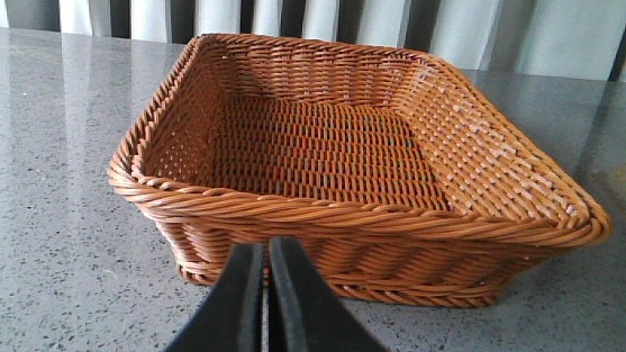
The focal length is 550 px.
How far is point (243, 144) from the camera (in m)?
0.449
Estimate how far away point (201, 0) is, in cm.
77.9
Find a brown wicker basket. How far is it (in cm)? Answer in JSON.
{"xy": [253, 213], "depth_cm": 24.4}
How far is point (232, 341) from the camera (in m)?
0.075
